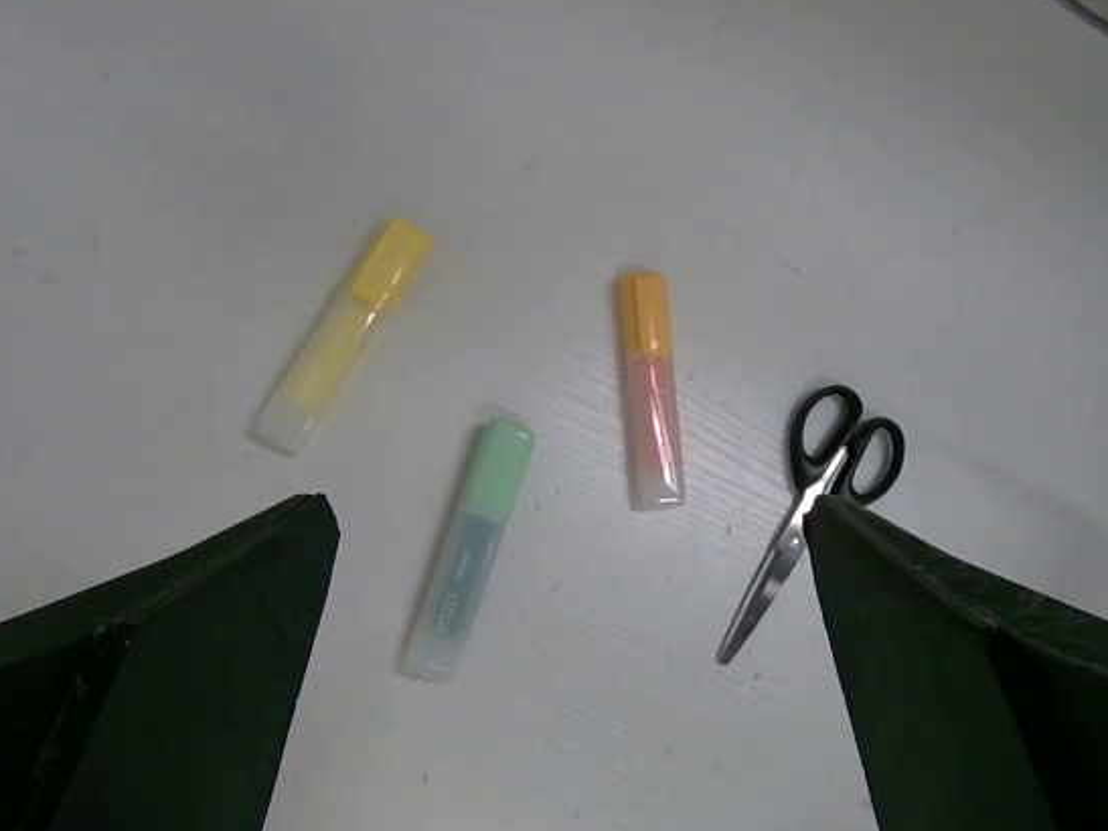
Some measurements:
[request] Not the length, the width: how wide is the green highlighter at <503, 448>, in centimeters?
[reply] roughly 2.2 cm
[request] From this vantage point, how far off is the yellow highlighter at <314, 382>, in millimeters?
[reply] The depth is 348 mm.
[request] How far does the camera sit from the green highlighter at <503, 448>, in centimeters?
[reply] 35.9 cm.
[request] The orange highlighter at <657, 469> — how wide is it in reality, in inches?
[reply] My estimate is 1.0 in.
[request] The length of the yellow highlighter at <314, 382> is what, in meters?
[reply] around 0.118 m
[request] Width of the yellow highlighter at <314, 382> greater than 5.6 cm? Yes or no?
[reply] no
